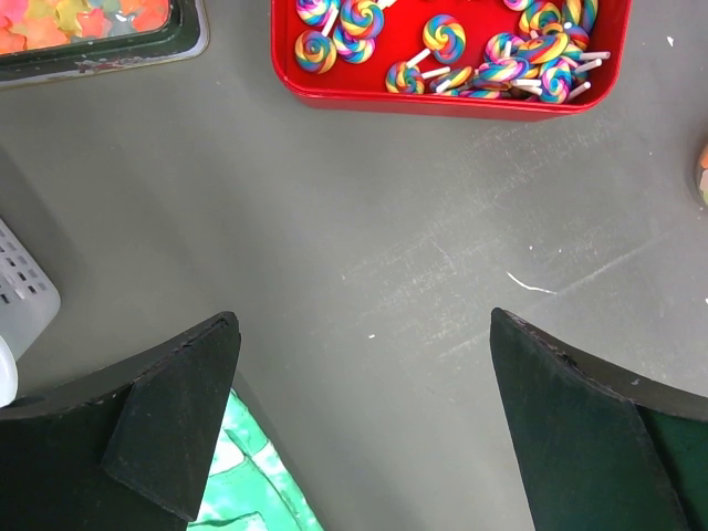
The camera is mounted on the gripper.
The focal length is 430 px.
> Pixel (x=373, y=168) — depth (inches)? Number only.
11.5
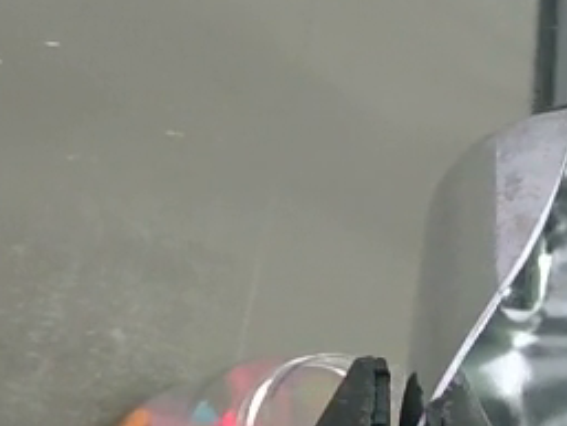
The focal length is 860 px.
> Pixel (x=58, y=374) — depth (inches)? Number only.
14.6
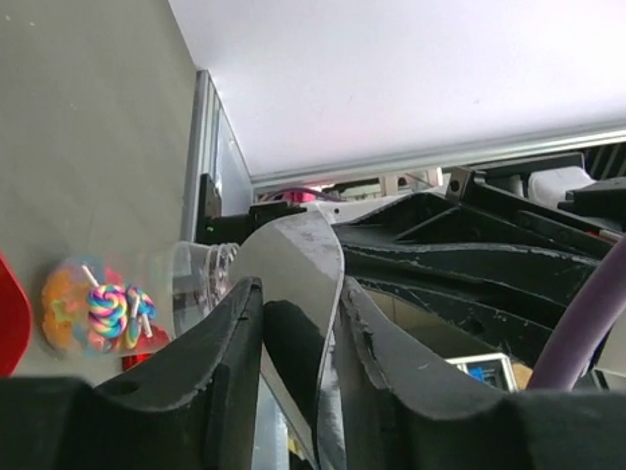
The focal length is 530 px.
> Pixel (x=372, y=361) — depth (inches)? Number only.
3.4
